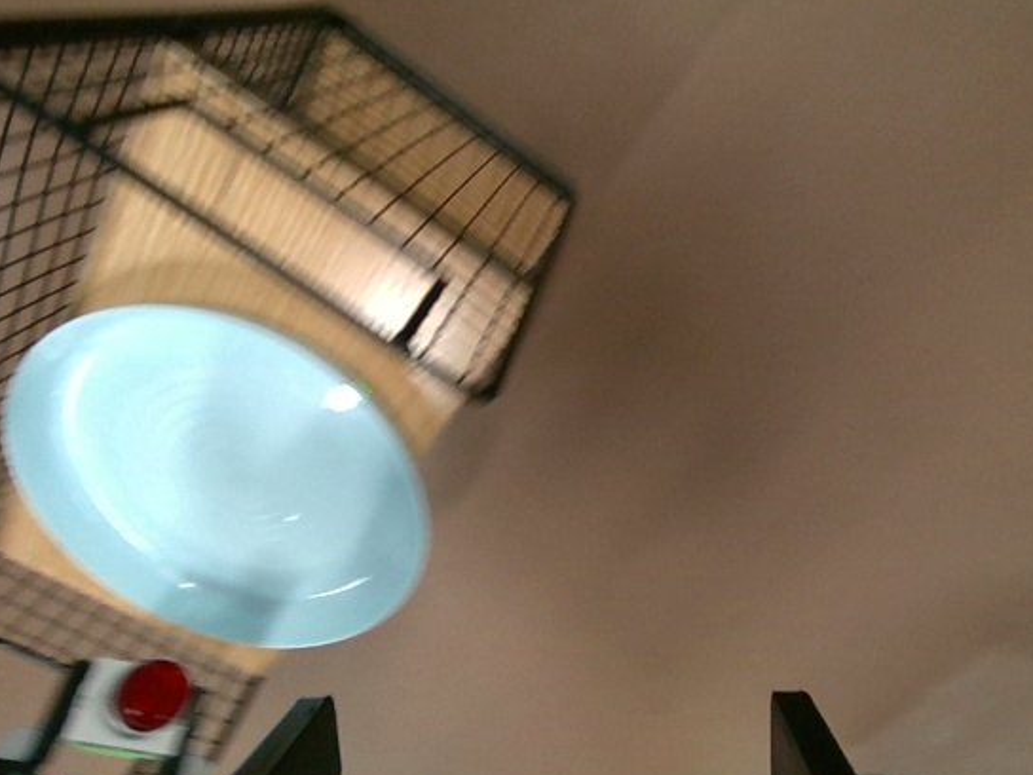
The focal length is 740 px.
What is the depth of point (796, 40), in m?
0.371
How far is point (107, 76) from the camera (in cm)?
24.6
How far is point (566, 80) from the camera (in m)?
0.388
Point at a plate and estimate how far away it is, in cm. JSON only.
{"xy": [204, 475], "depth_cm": 34.1}
